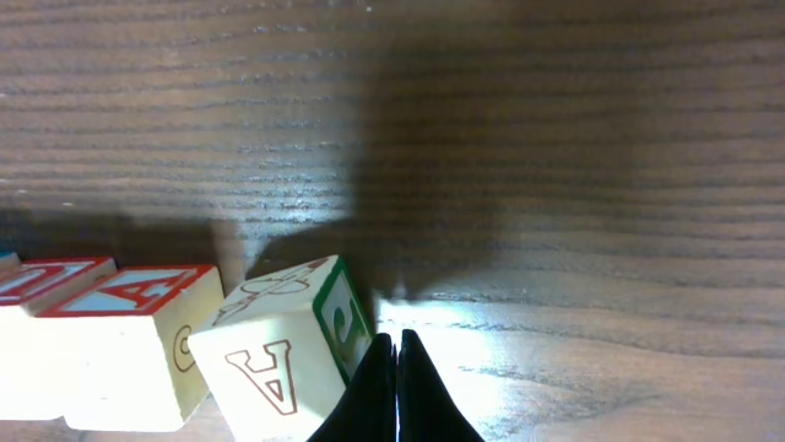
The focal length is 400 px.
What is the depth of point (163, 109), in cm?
10.2
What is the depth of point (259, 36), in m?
0.095
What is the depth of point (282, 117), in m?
0.099
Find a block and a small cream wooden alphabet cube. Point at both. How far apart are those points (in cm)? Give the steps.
Block: at (279, 345), depth ≈ 8.2 cm
Small cream wooden alphabet cube: at (37, 283), depth ≈ 9.9 cm
Difference in the image plane ≈ 6.6 cm
Depth difference = 9.9 − 8.2 = 1.7 cm
Straight-line distance = √(difference in the image plane² + depth difference²) = √(6.6² + 1.7²) = 6.8 cm
